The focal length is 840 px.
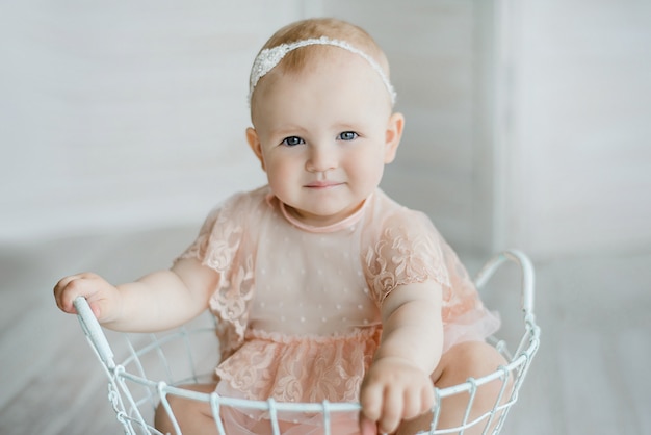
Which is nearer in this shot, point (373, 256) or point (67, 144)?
point (373, 256)

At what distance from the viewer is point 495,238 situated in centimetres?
197

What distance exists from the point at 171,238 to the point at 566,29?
100 cm

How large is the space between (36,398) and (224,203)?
1.70 feet

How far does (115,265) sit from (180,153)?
0.32 m

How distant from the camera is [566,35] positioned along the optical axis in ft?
5.90

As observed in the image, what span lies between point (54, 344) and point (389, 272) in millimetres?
824

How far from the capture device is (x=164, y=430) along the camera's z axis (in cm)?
105

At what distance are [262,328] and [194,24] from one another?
1.02 m

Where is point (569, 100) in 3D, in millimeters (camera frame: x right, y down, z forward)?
(537, -257, 1856)

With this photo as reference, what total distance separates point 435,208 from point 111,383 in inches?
50.4

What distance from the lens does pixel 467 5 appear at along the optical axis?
71.6 inches

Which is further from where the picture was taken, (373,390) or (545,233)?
(545,233)

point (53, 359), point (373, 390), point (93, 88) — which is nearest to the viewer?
point (373, 390)

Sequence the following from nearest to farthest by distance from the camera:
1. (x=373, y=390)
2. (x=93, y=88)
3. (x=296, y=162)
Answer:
1. (x=373, y=390)
2. (x=296, y=162)
3. (x=93, y=88)

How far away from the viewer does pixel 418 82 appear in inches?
76.2

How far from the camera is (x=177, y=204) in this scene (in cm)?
206

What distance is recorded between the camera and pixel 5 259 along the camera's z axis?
5.92ft

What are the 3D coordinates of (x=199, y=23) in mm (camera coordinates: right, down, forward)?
(-289, -444, 1931)

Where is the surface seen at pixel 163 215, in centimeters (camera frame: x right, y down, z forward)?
(-39, 0, 206)

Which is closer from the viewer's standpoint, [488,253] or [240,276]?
[240,276]

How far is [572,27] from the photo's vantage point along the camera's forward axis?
1.78m

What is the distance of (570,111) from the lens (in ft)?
6.12
